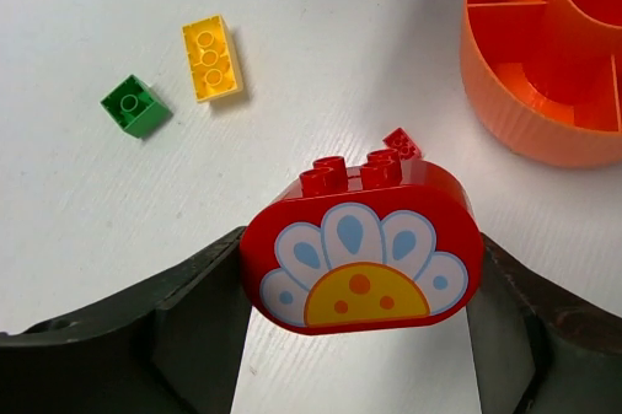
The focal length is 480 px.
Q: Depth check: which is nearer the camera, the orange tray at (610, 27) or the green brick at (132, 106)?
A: The orange tray.
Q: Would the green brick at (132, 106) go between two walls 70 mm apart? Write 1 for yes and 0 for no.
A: 1
